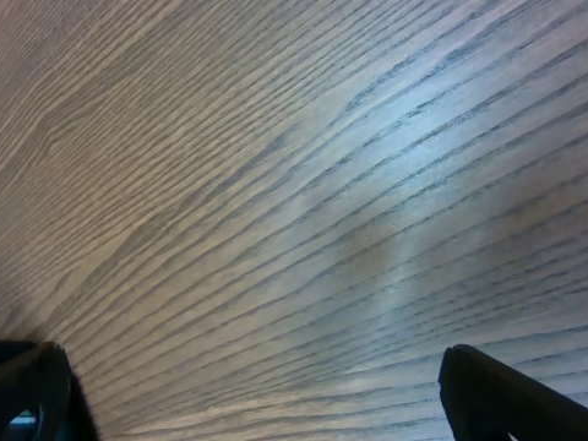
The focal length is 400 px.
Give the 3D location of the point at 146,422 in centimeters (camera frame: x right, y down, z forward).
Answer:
(-10.1, 13.9, 26.3)

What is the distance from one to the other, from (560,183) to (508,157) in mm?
20

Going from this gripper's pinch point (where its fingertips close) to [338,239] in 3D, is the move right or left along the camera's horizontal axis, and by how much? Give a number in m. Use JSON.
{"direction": "right", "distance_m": 0.031}

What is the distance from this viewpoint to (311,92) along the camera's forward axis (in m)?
0.189

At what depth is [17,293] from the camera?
299 mm

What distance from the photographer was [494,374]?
0.260 ft

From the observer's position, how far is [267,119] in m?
0.199

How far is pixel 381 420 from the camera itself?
0.200 metres

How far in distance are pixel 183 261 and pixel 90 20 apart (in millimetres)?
160

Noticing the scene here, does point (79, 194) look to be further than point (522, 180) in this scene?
Yes

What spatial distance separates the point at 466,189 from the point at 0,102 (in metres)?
0.317

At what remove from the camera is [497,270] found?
0.171 metres

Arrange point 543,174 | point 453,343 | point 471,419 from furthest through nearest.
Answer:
1. point 453,343
2. point 543,174
3. point 471,419

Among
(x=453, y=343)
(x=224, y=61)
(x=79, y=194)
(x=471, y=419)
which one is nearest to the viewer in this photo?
(x=471, y=419)

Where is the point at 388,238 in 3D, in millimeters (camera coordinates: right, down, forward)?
(42, 8, 185)

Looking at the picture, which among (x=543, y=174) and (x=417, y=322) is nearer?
(x=543, y=174)

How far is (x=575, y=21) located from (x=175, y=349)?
24.8 centimetres

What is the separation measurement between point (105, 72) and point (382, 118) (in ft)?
0.557

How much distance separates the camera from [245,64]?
0.652ft

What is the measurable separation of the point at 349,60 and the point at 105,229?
0.182 m

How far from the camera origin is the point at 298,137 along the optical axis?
0.637 ft

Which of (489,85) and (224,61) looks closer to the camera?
(489,85)

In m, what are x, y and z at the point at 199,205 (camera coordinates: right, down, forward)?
(-0.054, -0.009, 0.221)

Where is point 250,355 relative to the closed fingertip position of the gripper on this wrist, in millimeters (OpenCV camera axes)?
(-15, 42, 129)

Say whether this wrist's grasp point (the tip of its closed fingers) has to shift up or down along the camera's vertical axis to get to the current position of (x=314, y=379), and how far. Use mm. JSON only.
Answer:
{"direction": "down", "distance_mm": 49}

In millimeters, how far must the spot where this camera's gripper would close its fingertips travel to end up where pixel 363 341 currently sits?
114

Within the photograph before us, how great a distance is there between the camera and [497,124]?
0.164 m
